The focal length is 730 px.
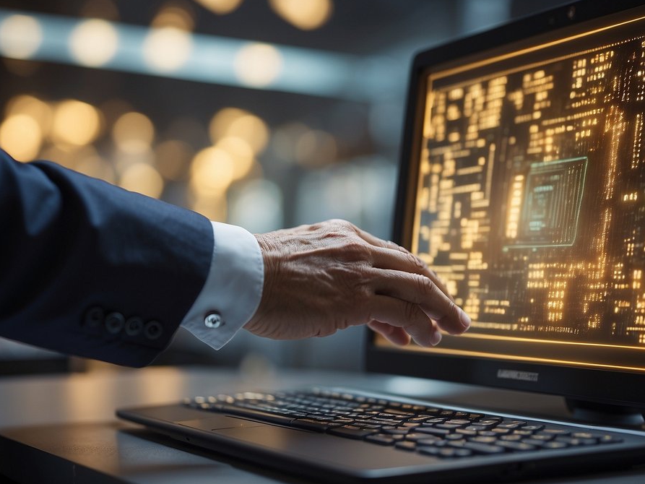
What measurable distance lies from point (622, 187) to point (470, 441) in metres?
0.29

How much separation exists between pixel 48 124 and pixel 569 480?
16.1 feet

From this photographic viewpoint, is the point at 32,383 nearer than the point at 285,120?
Yes

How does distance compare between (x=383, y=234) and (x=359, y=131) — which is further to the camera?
(x=359, y=131)

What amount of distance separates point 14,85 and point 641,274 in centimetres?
475

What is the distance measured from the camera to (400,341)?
85 centimetres

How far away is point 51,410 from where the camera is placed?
2.83ft

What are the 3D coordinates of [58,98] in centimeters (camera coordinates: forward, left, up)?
(484, 169, 92)

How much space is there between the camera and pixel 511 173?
761 millimetres

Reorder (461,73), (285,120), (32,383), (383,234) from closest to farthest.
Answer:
(461,73) < (32,383) < (383,234) < (285,120)

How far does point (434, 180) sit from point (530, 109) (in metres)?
0.17

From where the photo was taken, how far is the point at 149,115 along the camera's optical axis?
16.8 feet

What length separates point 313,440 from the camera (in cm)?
53

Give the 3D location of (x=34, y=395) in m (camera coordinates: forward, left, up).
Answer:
(1.02, 0.39, -0.21)

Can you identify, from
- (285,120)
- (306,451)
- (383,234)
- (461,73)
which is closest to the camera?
(306,451)

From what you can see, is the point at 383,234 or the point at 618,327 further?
the point at 383,234

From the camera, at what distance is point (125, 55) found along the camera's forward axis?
4.82 m

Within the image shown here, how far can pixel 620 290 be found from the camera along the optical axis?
2.05 ft

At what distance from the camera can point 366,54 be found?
4.63 m

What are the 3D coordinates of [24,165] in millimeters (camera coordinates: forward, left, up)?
(579, 229, 59)

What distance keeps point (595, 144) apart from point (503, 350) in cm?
23

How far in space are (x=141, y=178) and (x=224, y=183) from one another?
2.05ft

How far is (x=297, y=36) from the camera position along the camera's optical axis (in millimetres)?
4507
